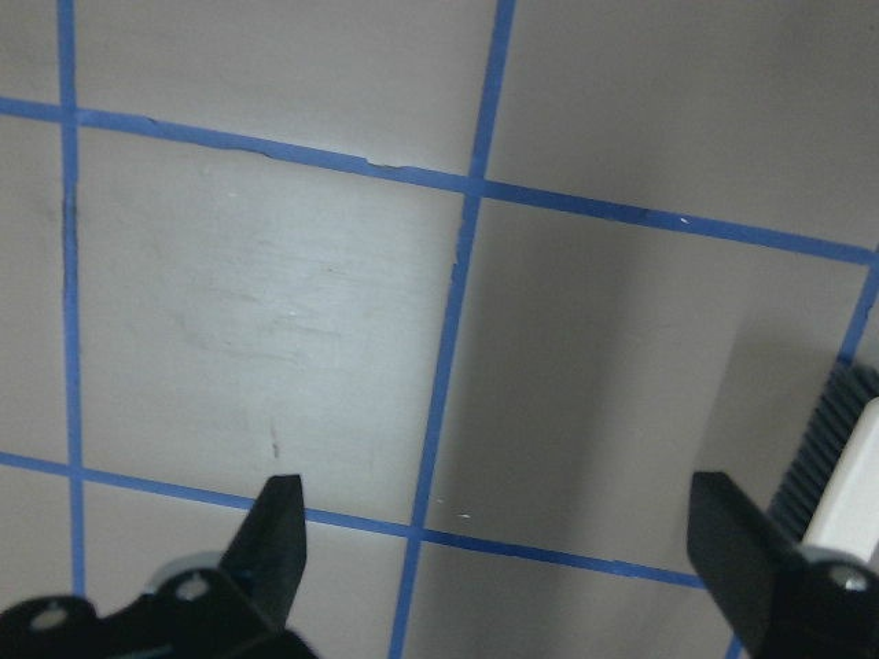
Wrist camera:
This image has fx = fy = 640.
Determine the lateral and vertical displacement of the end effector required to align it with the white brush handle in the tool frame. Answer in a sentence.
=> Lining up the fingers on the white brush handle means moving them 21 cm right and 12 cm down.
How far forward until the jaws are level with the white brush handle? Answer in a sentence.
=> The gripper's remaining advance to be level with the white brush handle is 19 cm.
